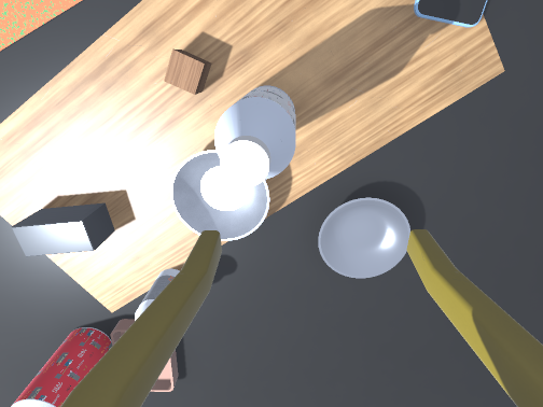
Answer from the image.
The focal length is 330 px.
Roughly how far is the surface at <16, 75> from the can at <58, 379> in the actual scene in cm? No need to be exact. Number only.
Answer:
37
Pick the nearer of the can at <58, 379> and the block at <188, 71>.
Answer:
block
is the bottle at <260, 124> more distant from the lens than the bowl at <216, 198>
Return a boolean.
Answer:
false
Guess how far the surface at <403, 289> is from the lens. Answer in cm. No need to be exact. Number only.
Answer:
46
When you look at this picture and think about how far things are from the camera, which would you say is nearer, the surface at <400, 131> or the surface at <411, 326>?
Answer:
surface at <400, 131>
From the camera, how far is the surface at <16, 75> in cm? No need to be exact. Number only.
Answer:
38
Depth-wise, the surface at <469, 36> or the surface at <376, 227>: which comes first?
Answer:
surface at <469, 36>
